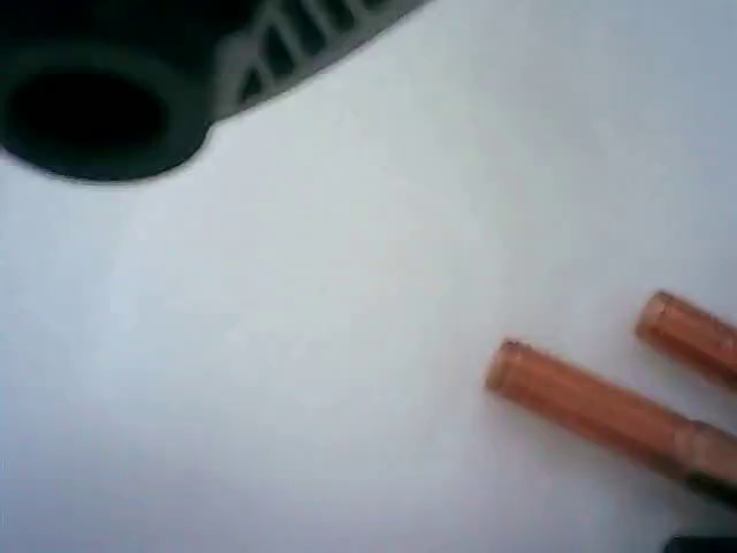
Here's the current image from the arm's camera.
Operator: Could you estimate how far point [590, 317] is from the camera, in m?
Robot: 0.190m
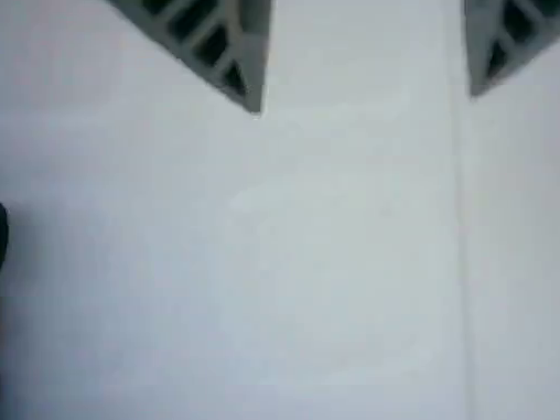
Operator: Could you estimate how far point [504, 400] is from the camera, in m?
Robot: 0.246m
